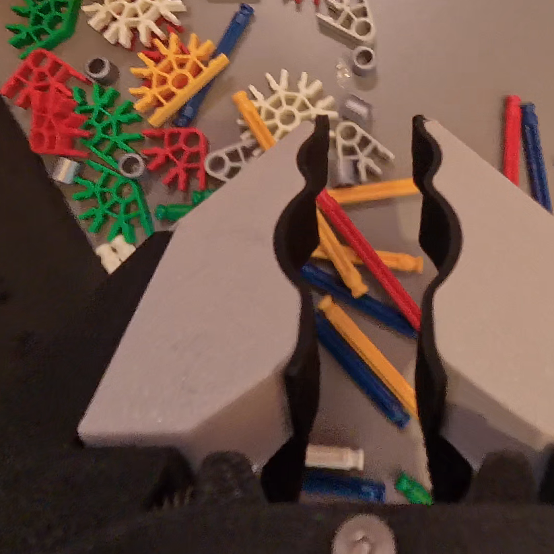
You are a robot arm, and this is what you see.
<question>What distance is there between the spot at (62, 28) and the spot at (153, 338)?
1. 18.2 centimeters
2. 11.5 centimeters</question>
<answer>1. 18.2 centimeters</answer>
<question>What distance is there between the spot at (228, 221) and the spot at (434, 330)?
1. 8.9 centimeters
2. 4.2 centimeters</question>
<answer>2. 4.2 centimeters</answer>
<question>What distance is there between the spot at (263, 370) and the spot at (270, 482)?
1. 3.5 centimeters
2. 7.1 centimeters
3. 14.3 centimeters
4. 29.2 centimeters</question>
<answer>3. 14.3 centimeters</answer>
